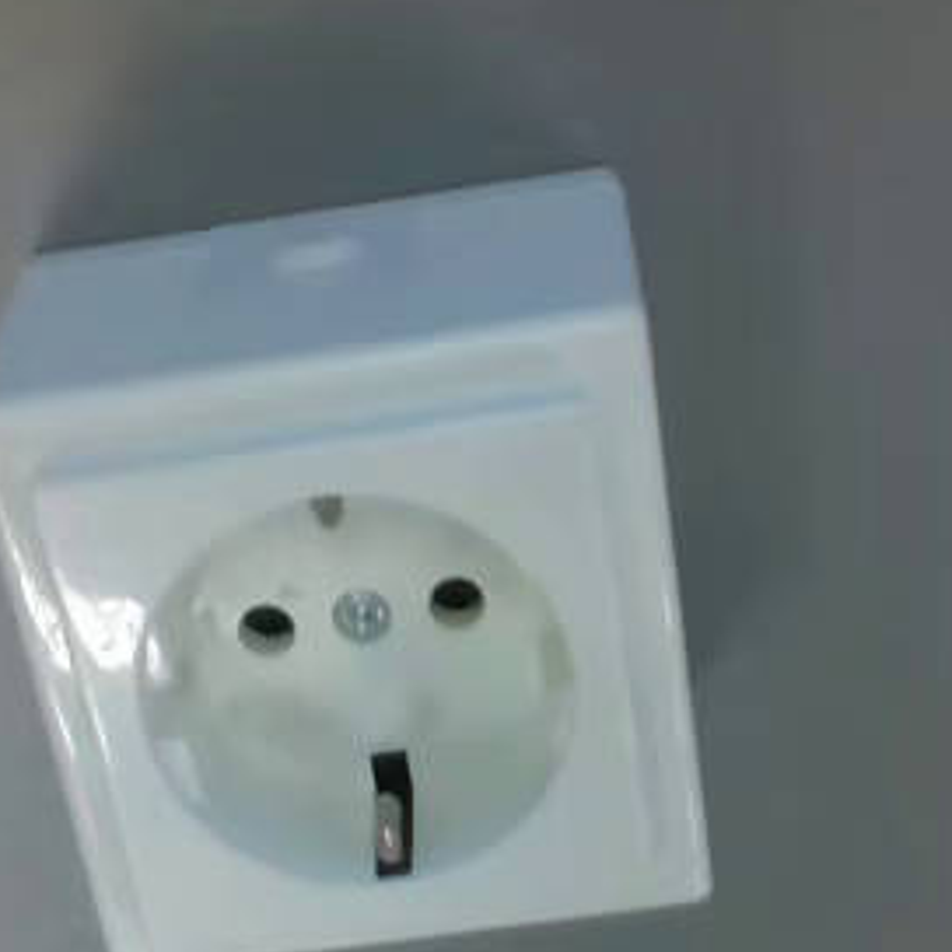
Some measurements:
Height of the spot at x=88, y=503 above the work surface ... 5.2 cm.
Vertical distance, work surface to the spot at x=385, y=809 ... 4.4 cm.
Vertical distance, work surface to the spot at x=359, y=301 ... 3.5 cm.
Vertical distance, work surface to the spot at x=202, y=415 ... 5.1 cm.
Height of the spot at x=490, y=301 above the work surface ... 4.0 cm.
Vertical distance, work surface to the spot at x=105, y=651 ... 5.2 cm.
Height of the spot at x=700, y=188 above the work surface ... 0.0 cm.
